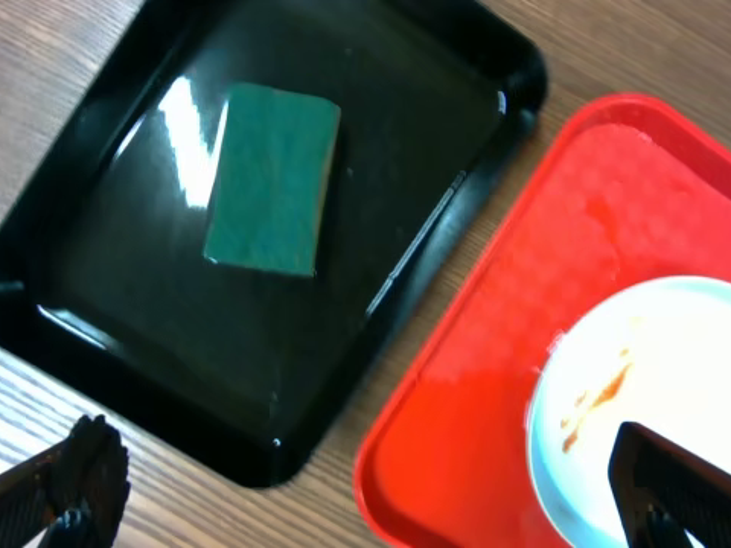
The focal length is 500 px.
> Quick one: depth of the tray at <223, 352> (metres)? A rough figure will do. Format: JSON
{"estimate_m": 0.28}
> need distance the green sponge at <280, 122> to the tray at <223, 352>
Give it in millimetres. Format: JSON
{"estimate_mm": 131}
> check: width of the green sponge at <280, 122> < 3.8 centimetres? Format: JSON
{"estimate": false}
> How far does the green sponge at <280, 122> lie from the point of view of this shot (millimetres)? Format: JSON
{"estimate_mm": 247}
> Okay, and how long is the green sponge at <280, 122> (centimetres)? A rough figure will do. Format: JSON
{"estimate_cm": 9}
